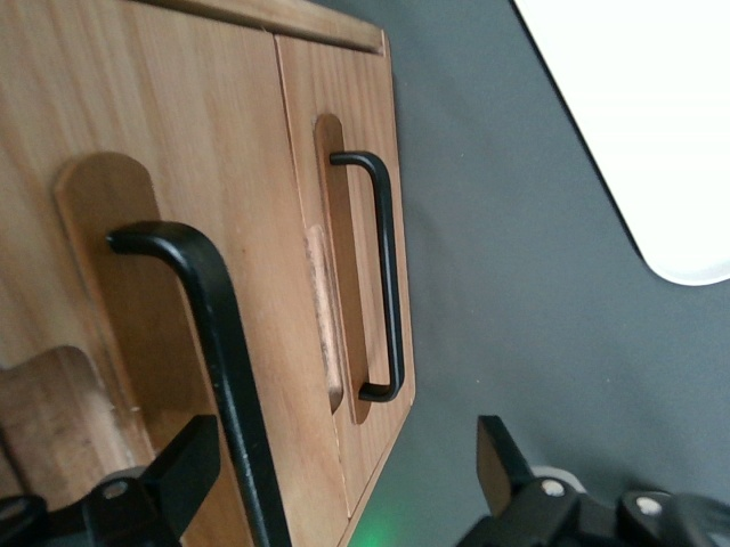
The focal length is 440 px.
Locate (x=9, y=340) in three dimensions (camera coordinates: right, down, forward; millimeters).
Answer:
(-86, 16, 103)

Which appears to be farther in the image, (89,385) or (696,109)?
(696,109)

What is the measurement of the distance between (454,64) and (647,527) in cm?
32.8

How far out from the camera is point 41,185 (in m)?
0.11

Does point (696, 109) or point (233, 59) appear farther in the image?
point (696, 109)

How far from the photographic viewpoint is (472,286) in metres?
0.40

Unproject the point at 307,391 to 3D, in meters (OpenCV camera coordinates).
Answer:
(-0.035, 0.065, 0.242)

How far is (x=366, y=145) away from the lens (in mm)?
307

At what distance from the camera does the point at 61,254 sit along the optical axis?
0.11m

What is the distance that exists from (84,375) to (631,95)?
1.139 feet

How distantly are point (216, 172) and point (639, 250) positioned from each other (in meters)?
0.31

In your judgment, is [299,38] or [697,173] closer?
[299,38]

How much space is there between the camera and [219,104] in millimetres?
167

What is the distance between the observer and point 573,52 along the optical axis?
301 millimetres

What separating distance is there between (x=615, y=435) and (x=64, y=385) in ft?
1.40

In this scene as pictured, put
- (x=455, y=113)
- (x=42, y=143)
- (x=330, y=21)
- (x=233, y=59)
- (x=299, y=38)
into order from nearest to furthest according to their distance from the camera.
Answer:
(x=42, y=143), (x=233, y=59), (x=299, y=38), (x=330, y=21), (x=455, y=113)

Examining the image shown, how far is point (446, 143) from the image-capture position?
14.14 inches

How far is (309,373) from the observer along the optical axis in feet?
0.80

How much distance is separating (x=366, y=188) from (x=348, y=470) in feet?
0.64

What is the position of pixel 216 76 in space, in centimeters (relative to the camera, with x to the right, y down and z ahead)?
(-5.8, -7.4, 16.4)

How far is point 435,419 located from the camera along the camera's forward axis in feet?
1.53

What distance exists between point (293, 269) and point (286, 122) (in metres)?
0.07

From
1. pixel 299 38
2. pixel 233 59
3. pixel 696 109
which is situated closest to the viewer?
pixel 233 59
